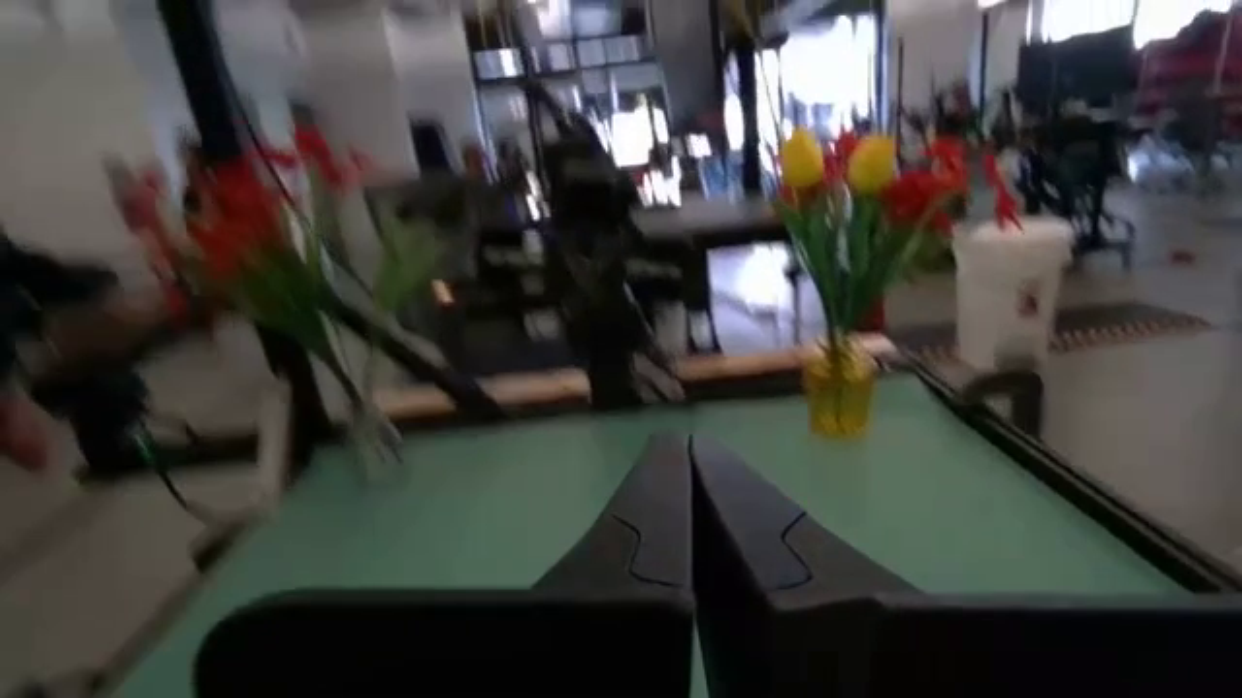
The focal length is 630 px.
Q1. Looking at the picture, what's the actual width of the yellow vase at pixel column 839, row 369?
A1. 6.7 cm

Q2. Length of the yellow vase at pixel column 839, row 369?
A2. 9.8 cm

Q3. The yellow vase at pixel column 839, row 369 — depth?
A3. 63.9 cm

